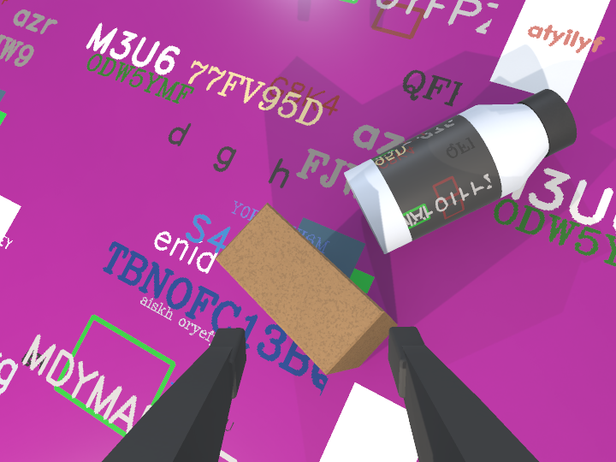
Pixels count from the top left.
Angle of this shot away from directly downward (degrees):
20°
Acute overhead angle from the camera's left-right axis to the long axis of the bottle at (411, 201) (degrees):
24°
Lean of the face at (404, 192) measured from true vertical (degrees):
74°
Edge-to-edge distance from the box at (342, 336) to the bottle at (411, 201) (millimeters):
21 mm
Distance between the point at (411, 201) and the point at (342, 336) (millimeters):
80 mm
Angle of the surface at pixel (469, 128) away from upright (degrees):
72°
